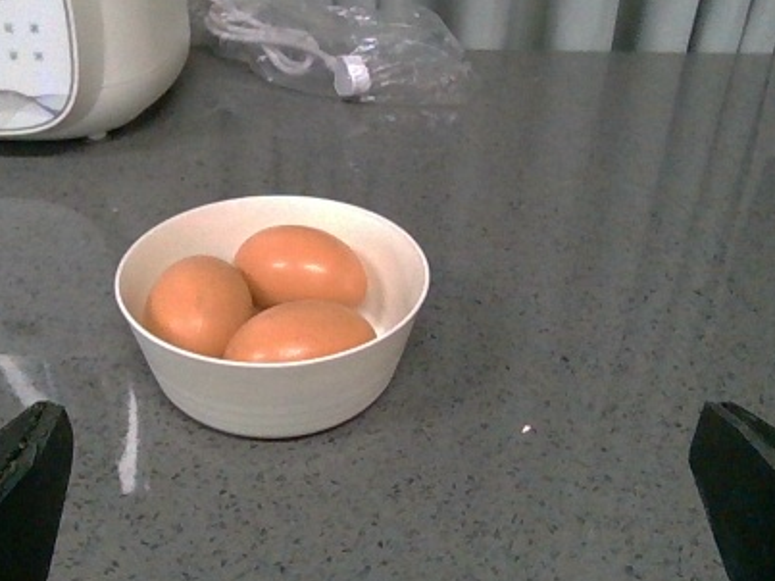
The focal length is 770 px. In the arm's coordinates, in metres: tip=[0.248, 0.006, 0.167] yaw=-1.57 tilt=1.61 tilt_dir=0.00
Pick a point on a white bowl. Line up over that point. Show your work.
White bowl: pixel (270, 368)
Spot straight below the gripper: below the picture
Gap right in the picture ≈ -0.022 m
Gap up in the picture ≈ 0.119 m
Picture right, in the arm's axes = (cos(yaw), sin(yaw)) = (cos(-1.57), sin(-1.57)) = (0.001, -1.000)
Picture up, in the arm's axes = (-sin(yaw), cos(yaw)) = (1.000, 0.001)
Move = gap right · picture right + gap up · picture up = -0.022 · (0.001, -1.000) + 0.119 · (1.000, 0.001) = (0.119, 0.022) m
New position = tip + move = (0.248, 0.006) + (0.119, 0.022) = (0.367, 0.028) m
Distance to move = √(0.119² + 0.022²) = 0.121 m
Lined up already (within 0.02 m)? 0.121 ≥ 0.02, so no
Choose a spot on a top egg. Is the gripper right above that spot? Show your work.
Top egg: pixel (300, 264)
Spot straight below the gripper: below the picture
Gap right in the picture ≈ -0.012 m
Gap up in the picture ≈ 0.193 m
Picture right, in the arm's axes = (cos(yaw), sin(yaw)) = (cos(-1.57), sin(-1.57)) = (0.001, -1.000)
Picture up, in the arm's axes = (-sin(yaw), cos(yaw)) = (1.000, 0.001)
Move = gap right · picture right + gap up · picture up = -0.012 · (0.001, -1.000) + 0.193 · (1.000, 0.001) = (0.193, 0.012) m
New position = tip + move = (0.248, 0.006) + (0.193, 0.012) = (0.441, 0.018) m
Distance to move = √(0.193² + 0.012²) = 0.193 m
Lined up (within 0.02 m)? 0.193 ≥ 0.02, so no
